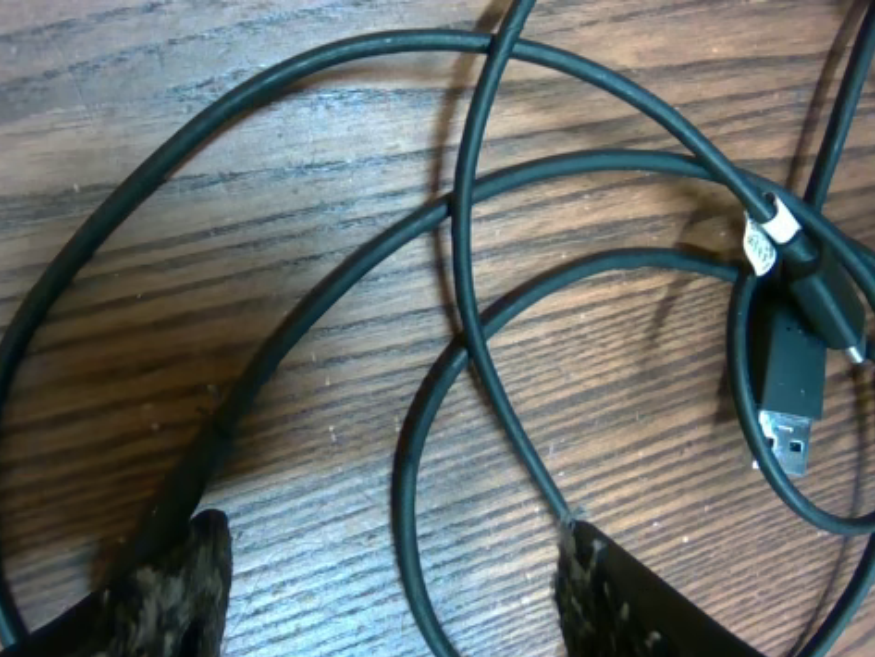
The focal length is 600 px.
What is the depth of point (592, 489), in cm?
13.4
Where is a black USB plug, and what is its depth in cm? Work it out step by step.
Pixel: (785, 343)
Edges: (753, 384), (824, 384)
Size in the image = 824 - 753 = 71 px
True size ≈ 1.7 cm
Depth = focal length * true size / size in the image = 600 * 1.7 / 71 = 14.4 cm
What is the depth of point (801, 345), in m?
0.134
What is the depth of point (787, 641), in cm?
15.7
